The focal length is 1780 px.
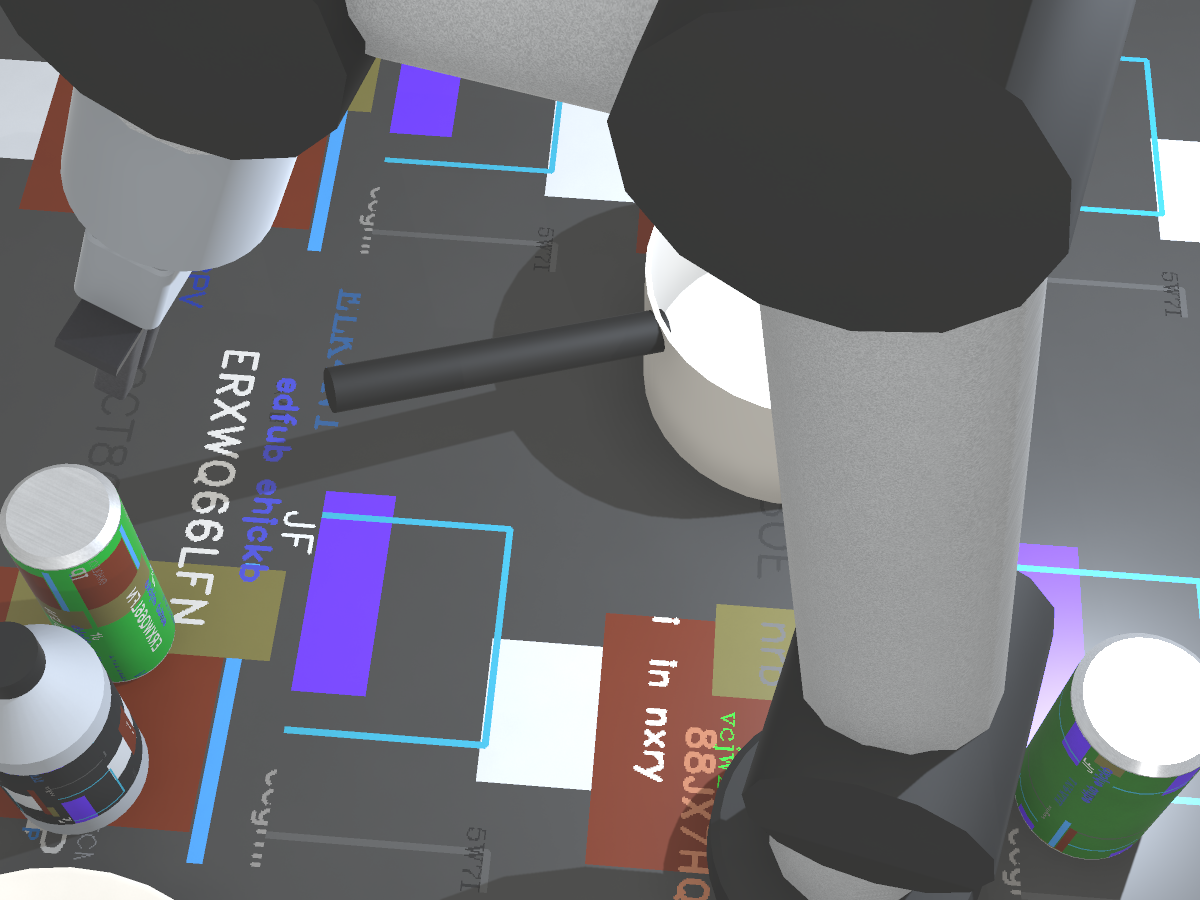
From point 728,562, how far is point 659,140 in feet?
1.877

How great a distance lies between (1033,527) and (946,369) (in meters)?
0.522

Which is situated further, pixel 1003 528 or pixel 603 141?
pixel 603 141

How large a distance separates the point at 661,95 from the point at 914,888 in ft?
1.406

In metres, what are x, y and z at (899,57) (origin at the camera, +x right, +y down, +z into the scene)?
(0.055, -0.072, 0.327)

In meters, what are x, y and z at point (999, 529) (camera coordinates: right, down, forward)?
(0.117, 0.023, 0.524)

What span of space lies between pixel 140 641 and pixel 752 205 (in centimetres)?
56.3

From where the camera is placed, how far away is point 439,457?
37.58 inches

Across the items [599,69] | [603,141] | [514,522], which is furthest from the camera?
[603,141]

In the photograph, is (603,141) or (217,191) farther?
(603,141)

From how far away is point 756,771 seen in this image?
0.664 m

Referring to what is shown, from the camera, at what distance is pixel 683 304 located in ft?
3.287

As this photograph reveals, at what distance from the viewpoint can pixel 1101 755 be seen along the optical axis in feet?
2.466

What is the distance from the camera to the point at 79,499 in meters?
0.787

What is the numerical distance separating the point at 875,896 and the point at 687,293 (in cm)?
37.0

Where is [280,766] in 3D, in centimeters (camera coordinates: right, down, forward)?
(-15.5, 15.4, 86.7)

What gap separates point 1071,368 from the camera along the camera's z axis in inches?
38.93

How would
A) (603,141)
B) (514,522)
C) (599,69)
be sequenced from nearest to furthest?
(599,69)
(514,522)
(603,141)

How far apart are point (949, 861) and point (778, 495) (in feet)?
1.012

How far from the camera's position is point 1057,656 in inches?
35.50

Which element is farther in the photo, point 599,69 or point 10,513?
point 10,513

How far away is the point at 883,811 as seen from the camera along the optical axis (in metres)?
0.638

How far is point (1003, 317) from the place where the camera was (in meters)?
0.433
